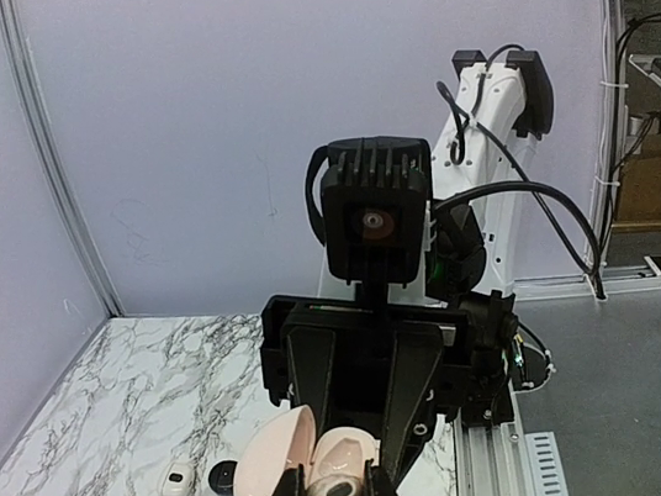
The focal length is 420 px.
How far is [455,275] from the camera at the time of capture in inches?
11.66

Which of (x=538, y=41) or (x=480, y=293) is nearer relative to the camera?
(x=480, y=293)

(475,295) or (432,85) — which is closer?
(475,295)

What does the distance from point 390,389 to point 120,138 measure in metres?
0.735

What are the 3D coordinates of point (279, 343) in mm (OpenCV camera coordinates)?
(-25, 46, 196)

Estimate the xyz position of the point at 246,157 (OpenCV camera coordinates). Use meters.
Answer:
(-0.142, -0.154, 0.684)

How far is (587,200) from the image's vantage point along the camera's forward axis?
618 mm

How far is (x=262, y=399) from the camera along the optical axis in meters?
0.574

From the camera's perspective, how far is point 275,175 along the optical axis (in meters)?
0.694

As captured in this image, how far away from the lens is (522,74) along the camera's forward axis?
37.0 cm

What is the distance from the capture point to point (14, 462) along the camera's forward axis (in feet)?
1.615

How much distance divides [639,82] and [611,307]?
14.69 inches

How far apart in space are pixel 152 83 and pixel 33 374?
1.919ft

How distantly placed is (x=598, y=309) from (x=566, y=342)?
0.110m

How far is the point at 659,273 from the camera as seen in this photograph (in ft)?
2.091

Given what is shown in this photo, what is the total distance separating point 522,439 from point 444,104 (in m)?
0.482

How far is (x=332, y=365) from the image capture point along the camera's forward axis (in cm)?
15.9

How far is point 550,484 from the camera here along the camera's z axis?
37.2 centimetres

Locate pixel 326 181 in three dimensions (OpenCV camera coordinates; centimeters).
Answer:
(-0.1, -2.2, 13.6)

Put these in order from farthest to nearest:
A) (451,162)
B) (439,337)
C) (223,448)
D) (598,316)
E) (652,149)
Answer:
(652,149), (598,316), (223,448), (451,162), (439,337)

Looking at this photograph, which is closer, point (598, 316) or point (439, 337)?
point (439, 337)

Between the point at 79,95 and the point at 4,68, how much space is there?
18.4 centimetres

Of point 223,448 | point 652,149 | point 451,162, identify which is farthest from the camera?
point 652,149
